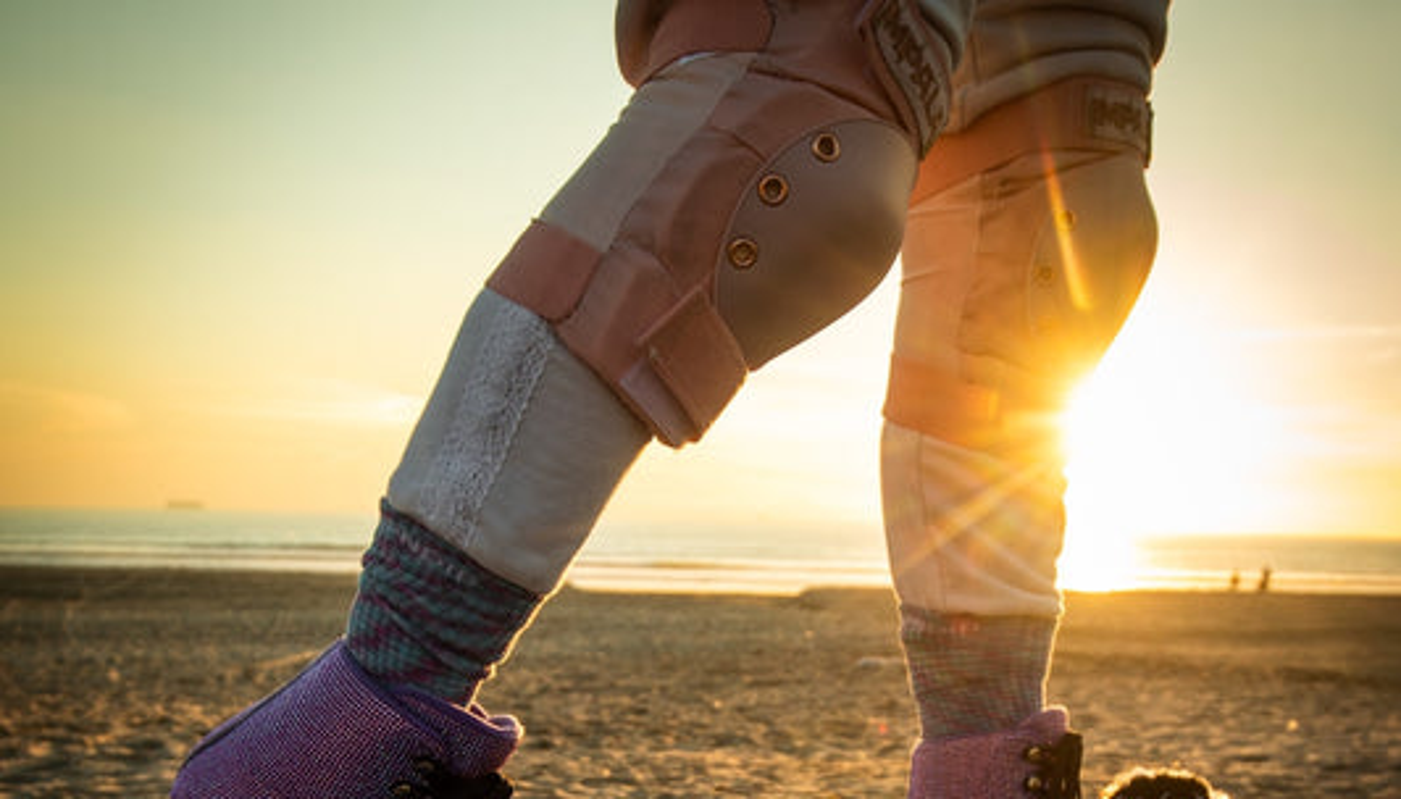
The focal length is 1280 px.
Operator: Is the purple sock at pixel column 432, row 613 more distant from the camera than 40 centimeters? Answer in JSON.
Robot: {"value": true}
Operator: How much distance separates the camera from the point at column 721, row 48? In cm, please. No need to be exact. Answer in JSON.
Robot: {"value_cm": 80}
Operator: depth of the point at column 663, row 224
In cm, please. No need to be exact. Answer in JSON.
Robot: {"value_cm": 75}
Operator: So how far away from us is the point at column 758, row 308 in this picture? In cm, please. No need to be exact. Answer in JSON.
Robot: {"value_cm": 78}
